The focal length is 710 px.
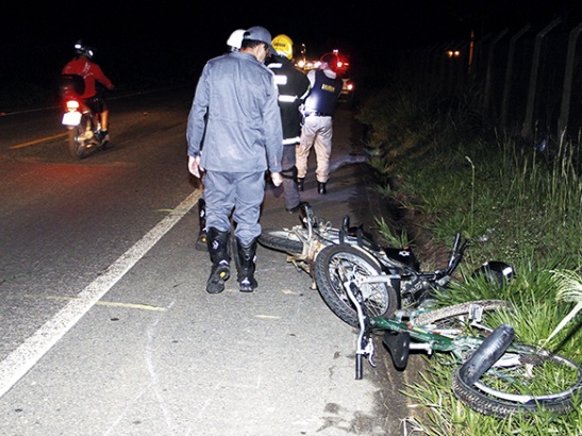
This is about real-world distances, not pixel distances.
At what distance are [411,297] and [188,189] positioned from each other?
5.20 metres

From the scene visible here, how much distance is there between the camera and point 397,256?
504 centimetres

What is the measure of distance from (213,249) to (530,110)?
7.61m

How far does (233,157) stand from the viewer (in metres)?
5.35

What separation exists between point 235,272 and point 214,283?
22.8 inches

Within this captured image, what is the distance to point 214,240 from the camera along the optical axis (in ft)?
18.4

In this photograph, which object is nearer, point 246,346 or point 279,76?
point 246,346

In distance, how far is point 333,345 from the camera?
4.65m

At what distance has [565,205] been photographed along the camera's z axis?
22.0ft

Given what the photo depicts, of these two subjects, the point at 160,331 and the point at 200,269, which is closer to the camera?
the point at 160,331

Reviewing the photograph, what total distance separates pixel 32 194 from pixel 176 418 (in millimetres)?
6231

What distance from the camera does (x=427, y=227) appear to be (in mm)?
7382

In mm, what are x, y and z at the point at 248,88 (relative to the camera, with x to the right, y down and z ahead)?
(-314, -953, 5246)

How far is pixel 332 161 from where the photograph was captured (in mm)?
12677

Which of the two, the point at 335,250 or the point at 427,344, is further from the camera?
the point at 335,250

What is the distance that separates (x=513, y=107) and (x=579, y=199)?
7109mm

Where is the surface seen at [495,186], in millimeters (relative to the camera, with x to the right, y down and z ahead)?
(2326, -357, 8147)

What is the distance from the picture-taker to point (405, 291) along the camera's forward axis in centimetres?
484

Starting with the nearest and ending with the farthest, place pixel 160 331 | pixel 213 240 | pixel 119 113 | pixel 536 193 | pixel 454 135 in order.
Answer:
pixel 160 331
pixel 213 240
pixel 536 193
pixel 454 135
pixel 119 113

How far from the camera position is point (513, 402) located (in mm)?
3449

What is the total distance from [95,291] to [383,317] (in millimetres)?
2309

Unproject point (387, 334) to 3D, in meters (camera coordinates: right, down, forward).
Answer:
(0.56, 0.67, 4.10)

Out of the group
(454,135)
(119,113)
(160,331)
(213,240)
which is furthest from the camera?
(119,113)
